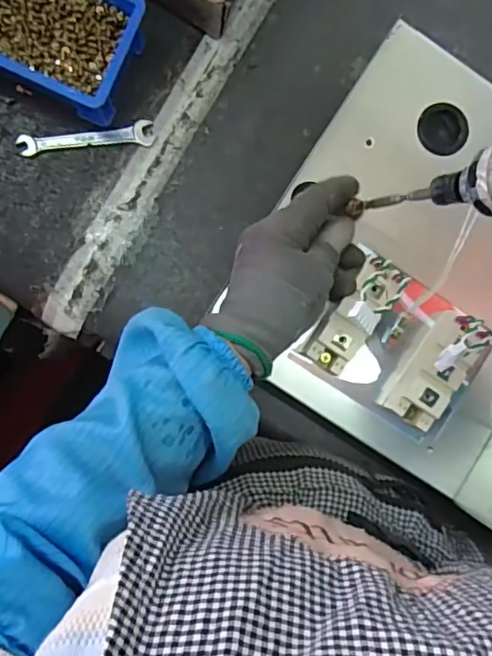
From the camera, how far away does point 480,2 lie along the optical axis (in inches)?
20.55

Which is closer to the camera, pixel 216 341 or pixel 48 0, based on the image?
pixel 216 341

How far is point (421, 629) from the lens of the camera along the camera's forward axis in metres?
0.199

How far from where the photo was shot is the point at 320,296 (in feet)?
1.221

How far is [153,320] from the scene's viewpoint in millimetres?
351

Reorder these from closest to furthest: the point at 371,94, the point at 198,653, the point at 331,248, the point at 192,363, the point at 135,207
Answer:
the point at 198,653 → the point at 192,363 → the point at 331,248 → the point at 371,94 → the point at 135,207

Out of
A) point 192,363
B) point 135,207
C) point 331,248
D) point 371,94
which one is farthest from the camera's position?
point 135,207

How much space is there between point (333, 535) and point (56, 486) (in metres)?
0.152

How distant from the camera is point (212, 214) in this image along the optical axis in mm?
501

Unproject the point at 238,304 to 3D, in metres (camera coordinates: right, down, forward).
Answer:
(-0.005, -0.016, 0.369)

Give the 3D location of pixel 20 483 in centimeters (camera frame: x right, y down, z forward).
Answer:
(-12.4, 8.6, 30.0)

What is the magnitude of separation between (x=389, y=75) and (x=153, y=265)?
25.4cm

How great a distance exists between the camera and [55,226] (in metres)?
0.490

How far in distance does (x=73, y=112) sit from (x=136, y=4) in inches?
4.20

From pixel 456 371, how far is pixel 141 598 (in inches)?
12.07

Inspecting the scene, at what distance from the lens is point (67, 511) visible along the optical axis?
287 mm

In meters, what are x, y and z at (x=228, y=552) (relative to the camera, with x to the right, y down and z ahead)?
(-0.007, 0.093, 0.224)

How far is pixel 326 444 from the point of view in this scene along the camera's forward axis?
493mm

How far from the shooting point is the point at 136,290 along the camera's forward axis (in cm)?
49.0

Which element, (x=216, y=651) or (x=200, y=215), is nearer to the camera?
(x=216, y=651)

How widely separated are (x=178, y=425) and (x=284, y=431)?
0.181 meters
